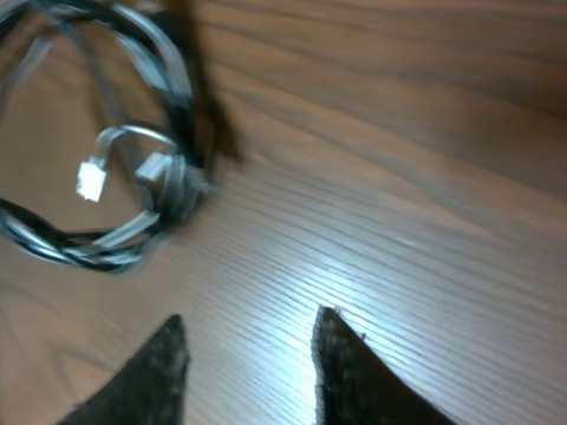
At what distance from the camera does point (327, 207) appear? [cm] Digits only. 18
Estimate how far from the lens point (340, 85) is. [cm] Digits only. 18
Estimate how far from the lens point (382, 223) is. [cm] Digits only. 17
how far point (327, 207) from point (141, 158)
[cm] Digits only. 13
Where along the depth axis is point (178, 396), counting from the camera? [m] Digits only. 0.09
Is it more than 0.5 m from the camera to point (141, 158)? no
